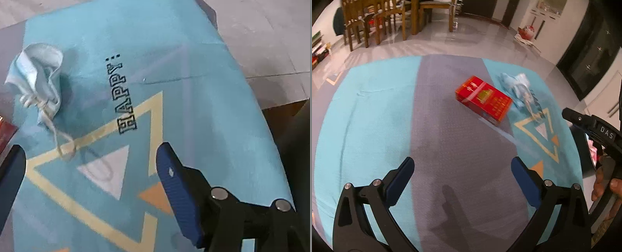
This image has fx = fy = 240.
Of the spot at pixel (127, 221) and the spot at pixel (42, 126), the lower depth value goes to the spot at pixel (127, 221).
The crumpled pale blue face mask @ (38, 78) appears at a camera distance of 18.3 centimeters.
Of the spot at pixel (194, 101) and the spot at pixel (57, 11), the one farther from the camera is the spot at pixel (57, 11).
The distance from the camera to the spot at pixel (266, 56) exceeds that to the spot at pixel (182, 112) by 44.2 centimeters.
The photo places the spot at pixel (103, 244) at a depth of 16.4 centimeters.
